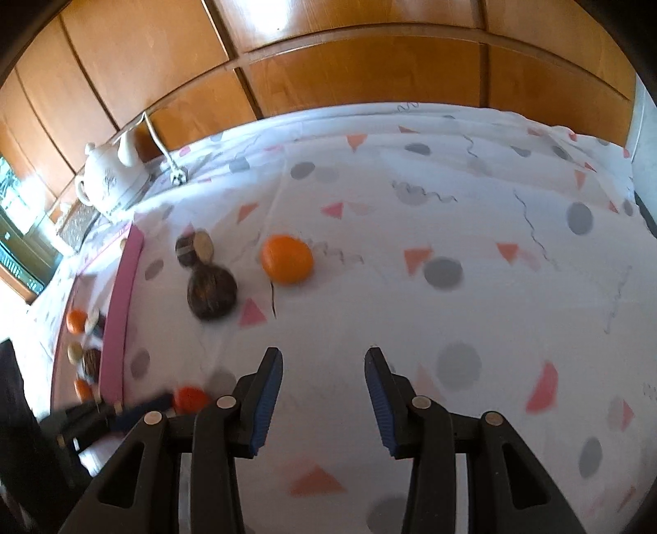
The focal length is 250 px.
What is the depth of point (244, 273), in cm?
22.0
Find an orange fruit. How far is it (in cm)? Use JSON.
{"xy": [286, 258], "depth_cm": 17.9}
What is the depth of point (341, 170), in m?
0.267
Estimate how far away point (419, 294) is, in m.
0.172
